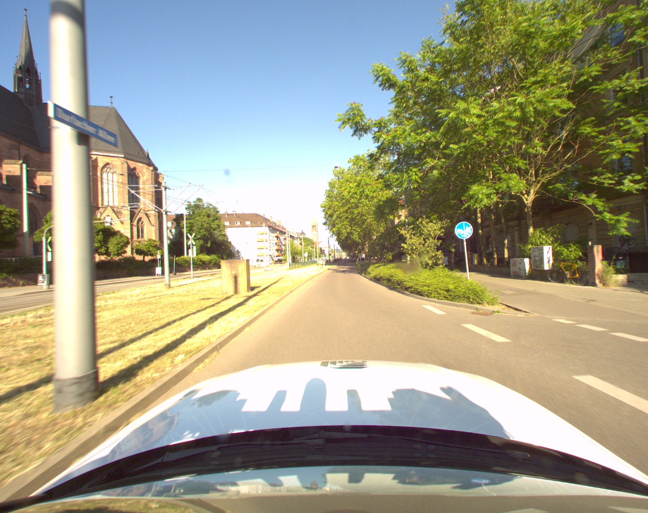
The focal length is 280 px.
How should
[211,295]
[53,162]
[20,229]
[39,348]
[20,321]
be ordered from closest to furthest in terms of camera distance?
[53,162] → [39,348] → [20,321] → [211,295] → [20,229]

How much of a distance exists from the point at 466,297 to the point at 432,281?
1.85 m

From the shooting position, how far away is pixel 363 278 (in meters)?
23.2

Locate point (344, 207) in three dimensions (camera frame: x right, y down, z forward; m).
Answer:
(3.78, -8.46, 49.87)

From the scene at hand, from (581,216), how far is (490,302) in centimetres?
1516

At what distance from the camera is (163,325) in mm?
7250

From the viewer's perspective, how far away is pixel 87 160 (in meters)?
3.16

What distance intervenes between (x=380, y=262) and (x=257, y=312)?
59.2ft

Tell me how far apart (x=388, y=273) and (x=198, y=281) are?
21.2 m

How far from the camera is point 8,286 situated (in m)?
27.0

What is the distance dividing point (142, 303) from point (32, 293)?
60.5ft

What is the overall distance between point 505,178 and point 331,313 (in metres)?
8.67

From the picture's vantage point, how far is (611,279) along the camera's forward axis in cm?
979

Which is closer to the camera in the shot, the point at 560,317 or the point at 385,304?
the point at 560,317

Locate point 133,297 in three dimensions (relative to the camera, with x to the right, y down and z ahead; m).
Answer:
(-10.56, 2.24, 16.47)

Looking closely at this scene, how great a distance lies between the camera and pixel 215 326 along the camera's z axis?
652 cm

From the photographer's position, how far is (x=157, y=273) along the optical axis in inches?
1636

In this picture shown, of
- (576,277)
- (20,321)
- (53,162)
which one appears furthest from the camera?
(576,277)

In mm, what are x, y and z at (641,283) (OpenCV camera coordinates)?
(11742, 978, 9866)

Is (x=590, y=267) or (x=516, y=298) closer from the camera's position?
(x=516, y=298)

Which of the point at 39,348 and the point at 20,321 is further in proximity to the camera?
the point at 20,321

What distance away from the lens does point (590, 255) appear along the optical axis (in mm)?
10173

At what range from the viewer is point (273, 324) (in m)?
6.82
